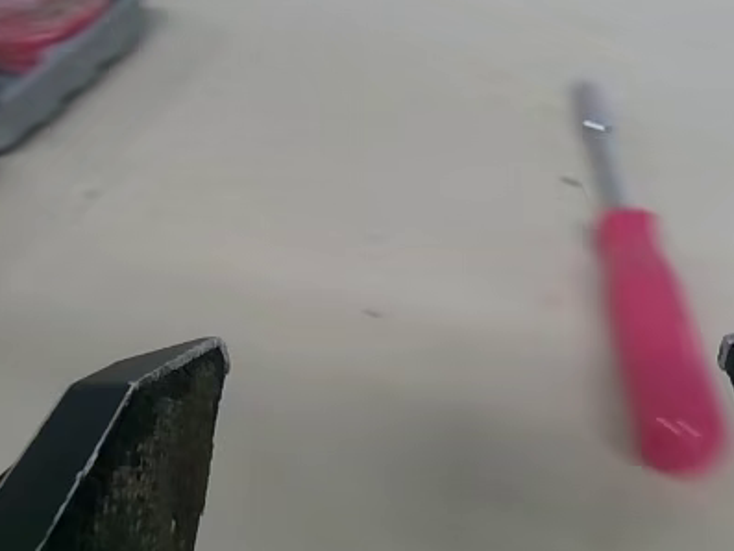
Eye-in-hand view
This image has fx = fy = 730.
What's the length of the vector from the spot at (30, 69) to the spot at (63, 19)? Use inches. A rough figure will do.
1 inch
What's the distance to the spot at (63, 19) from the camera position? Use inches. A rough figure will do.
12 inches
dist the spot at (139, 529) to the spot at (2, 32)? Use inches. A rough figure will do.
12 inches
How far is the spot at (156, 383) to the spot at (609, 370)? Use inches. A rough figure will do.
5 inches
How much further away from here is the spot at (2, 32) than the spot at (156, 383)? Use inches. A rough figure will do.
9 inches
i need the depth for the spot at (611, 483)
Use inches. A rough figure will do.
6 inches
